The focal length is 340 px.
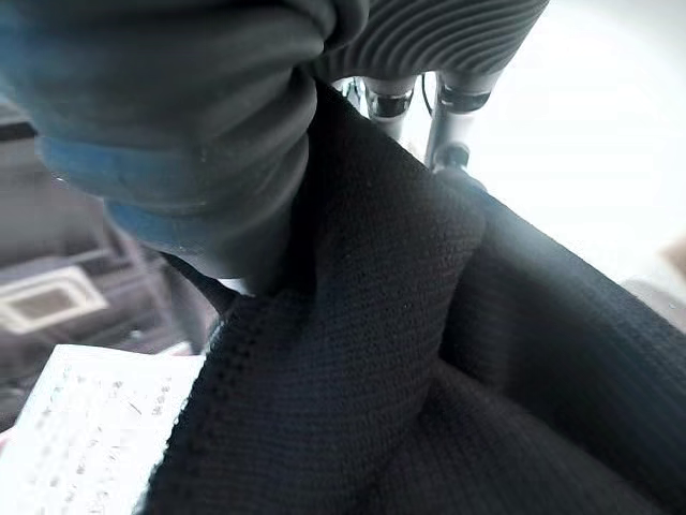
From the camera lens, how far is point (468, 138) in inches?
5.48

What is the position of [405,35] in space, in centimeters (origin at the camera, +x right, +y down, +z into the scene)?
(1.8, -5.4, 7.7)

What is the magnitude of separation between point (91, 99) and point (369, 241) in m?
0.043

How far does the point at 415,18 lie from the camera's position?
0.238ft

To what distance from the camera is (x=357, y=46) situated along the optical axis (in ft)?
0.255

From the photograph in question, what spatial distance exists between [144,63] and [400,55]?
6.4cm

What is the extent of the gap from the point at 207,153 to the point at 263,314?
0.031m

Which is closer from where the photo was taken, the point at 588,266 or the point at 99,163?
the point at 99,163

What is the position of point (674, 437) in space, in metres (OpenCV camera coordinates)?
(0.055, 0.026, 0.052)

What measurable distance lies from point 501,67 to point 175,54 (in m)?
0.090

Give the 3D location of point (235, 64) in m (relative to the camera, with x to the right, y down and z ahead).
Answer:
(-0.012, -0.028, 0.045)

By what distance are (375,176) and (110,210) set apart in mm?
47

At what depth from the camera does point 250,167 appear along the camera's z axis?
53mm

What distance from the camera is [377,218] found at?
60 millimetres

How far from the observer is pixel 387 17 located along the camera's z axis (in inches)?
2.80

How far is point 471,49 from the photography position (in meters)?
0.083

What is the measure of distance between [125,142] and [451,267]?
5.5cm

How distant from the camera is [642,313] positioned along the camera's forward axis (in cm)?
6.2

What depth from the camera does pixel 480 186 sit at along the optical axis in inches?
3.56

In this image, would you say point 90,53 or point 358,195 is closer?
point 90,53
